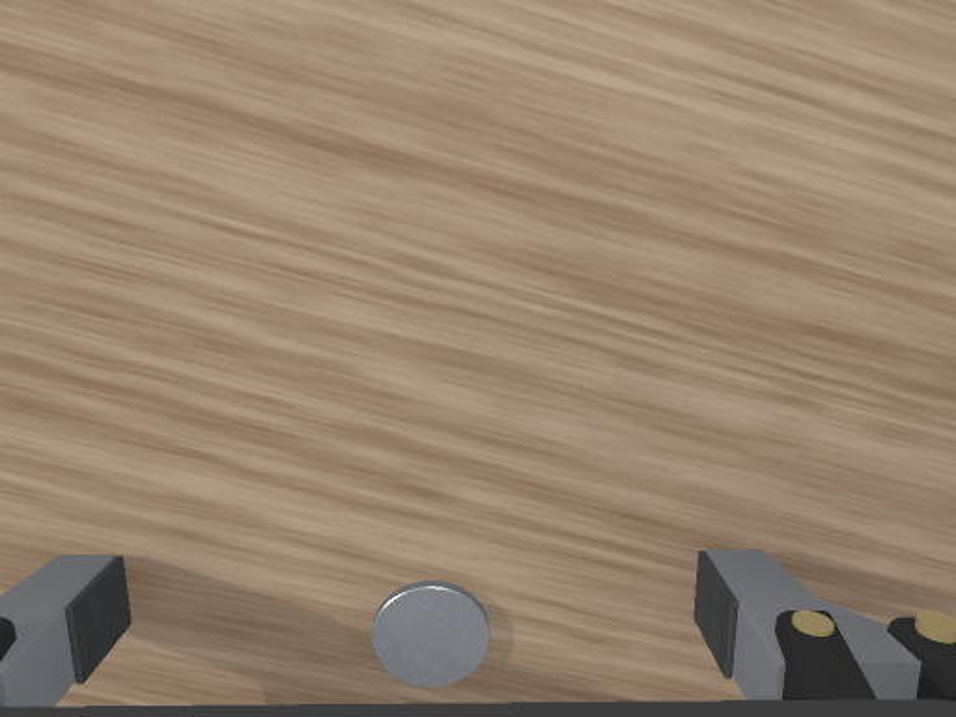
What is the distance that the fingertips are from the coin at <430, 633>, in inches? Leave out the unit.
0.4
